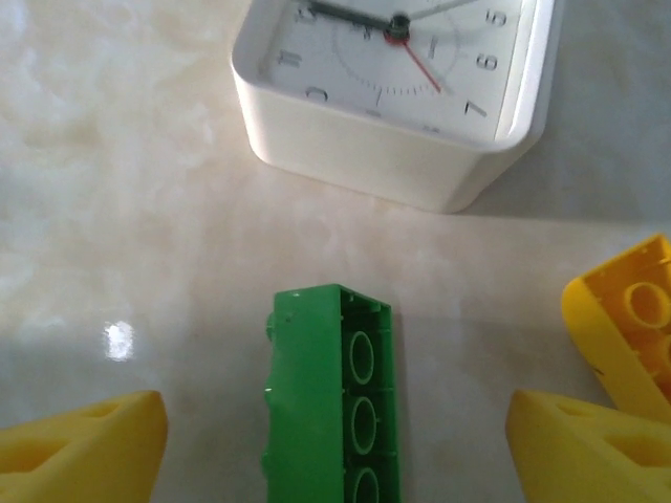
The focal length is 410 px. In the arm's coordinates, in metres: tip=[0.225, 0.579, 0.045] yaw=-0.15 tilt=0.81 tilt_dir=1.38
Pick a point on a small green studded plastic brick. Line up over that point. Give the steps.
Small green studded plastic brick: pixel (330, 398)
Going straight down, the gripper lands at: (338, 411)
Error right in the picture: about -0.001 m
Error up in the picture: about 0.003 m
Picture right, in the arm's axes = (cos(yaw), sin(yaw)) = (cos(-0.15), sin(-0.15)) = (0.989, -0.149)
Picture up, in the arm's axes = (-sin(yaw), cos(yaw)) = (0.149, 0.989)
Move = error right * picture right + error up * picture up = -0.001 * (0.989, -0.149) + 0.003 * (0.149, 0.989) = (-0.001, 0.003) m
Goal = tip + move = (0.225, 0.579) + (-0.001, 0.003) = (0.224, 0.582) m
Distance to move = sqrt((-0.001)^2 + 0.003^2) = 0.003 m
Lined up before the move (within 0.02 m)? 0.003 < 0.02, so yes
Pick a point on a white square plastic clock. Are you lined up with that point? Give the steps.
White square plastic clock: pixel (388, 94)
Going straight down, the gripper lands at: (338, 411)
Error right in the picture: about 0.016 m
Error up in the picture: about 0.088 m
Picture right, in the arm's axes = (cos(yaw), sin(yaw)) = (cos(-0.15), sin(-0.15)) = (0.989, -0.149)
Picture up, in the arm's axes = (-sin(yaw), cos(yaw)) = (0.149, 0.989)
Move = error right * picture right + error up * picture up = 0.016 * (0.989, -0.149) + 0.088 * (0.149, 0.989) = (0.029, 0.085) m
Goal = tip + move = (0.225, 0.579) + (0.029, 0.085) = (0.254, 0.664) m
Distance to move = sqrt(0.029^2 + 0.085^2) = 0.090 m
Lined up (within 0.02 m)? 0.090 >= 0.02, so no
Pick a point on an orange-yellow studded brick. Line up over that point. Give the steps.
Orange-yellow studded brick: pixel (629, 314)
Going straight down, the gripper lands at: (338, 411)
Error right in the picture: about 0.080 m
Error up in the picture: about 0.024 m
Picture right, in the arm's axes = (cos(yaw), sin(yaw)) = (cos(-0.15), sin(-0.15)) = (0.989, -0.149)
Picture up, in the arm's axes = (-sin(yaw), cos(yaw)) = (0.149, 0.989)
Move = error right * picture right + error up * picture up = 0.080 * (0.989, -0.149) + 0.024 * (0.149, 0.989) = (0.083, 0.012) m
Goal = tip + move = (0.225, 0.579) + (0.083, 0.012) = (0.308, 0.591) m
Distance to move = sqrt(0.083^2 + 0.012^2) = 0.084 m
Lined up before the move (within 0.02 m)? 0.084 >= 0.02, so no
